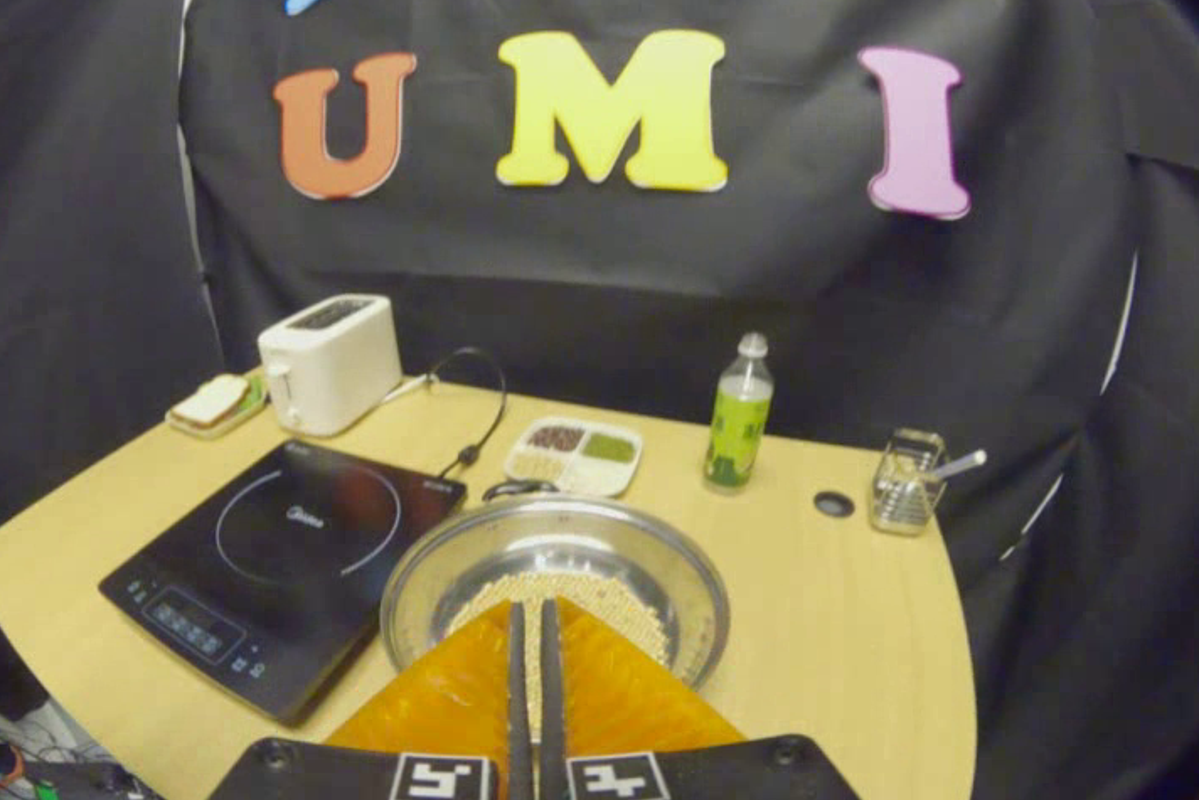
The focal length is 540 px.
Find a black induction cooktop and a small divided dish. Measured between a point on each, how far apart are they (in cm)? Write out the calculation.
Black induction cooktop: at (255, 586), depth ≈ 41.5 cm
Small divided dish: at (576, 452), depth ≈ 69.3 cm
Gap across the image ≈ 33.2 cm
Depth gap = 69.3 - 41.5 = 27.8 cm
Total distance = √(gap across the image² + depth gap²) = √(33.2² + 27.8²) = 43.3 cm
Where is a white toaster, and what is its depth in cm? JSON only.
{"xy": [329, 351], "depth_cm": 70.8}
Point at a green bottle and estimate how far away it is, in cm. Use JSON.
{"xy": [748, 384], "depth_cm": 55.3}
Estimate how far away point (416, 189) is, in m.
0.848
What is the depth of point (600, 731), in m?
0.083
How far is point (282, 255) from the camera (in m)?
0.939
